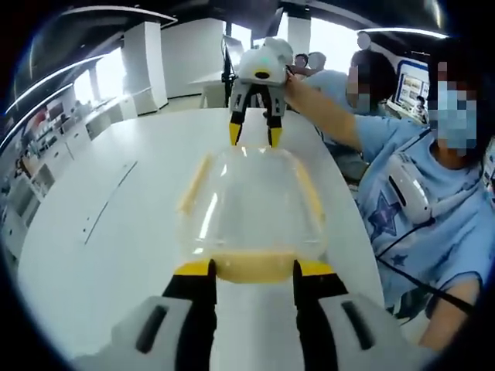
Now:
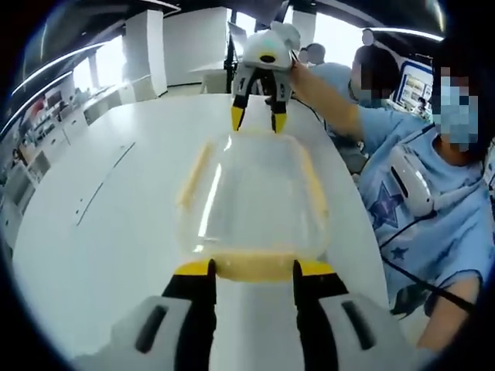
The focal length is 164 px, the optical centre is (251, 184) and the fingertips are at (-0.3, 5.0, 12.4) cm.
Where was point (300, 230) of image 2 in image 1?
[298, 234]
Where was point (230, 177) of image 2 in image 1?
[230, 189]
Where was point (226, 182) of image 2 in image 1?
[226, 194]
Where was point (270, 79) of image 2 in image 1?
[265, 94]
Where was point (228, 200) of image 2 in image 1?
[229, 209]
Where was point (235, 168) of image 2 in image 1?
[235, 181]
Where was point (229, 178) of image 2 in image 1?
[229, 191]
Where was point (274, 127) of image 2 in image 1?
[271, 142]
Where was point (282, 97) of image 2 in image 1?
[277, 111]
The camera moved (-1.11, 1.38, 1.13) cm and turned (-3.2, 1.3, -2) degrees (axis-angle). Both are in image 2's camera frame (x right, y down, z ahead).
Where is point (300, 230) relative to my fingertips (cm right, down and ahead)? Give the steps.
In image 1: (298, 234)
Lens distortion: small
Without the rotation = (298, 234) rotated by (3.2, -1.3, 2) degrees = (292, 225)
Shift in x = 292 − 300 = -8 px, too small to triangulate
Depth ≈ 21.7 cm
Right of the camera ≈ 6.9 cm
Down from the camera ≈ 6.5 cm
Offset = (right, down, depth) − fingertips = (6.9, 6.5, 21.7) − (-0.3, 5.0, 12.4) = (7.2, 1.5, 9.3) cm
Would closing now pinch that exact spot? no
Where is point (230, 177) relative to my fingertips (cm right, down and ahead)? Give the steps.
In image 1: (230, 189)
Lens distortion: small
Without the rotation = (230, 189) rotated by (3.2, -1.3, 2) degrees = (226, 179)
Shift in x = 226 − 230 = -4 px, too small to triangulate
Depth ≈ 27.2 cm
Right of the camera = (x − centre x) × depth / focal length = (230 − 251) × 27.2 / 164 = -3.5 cm
Down from the camera = (y − centre y) × depth / focal length = (177 − 184) × 27.2 / 164 = -1.2 cm
Offset = (right, down, depth) − fingertips = (-3.5, -1.2, 27.2) − (-0.3, 5.0, 12.4) = (-3.2, -6.2, 14.8) cm
Would closing now pinch that exact spot? no
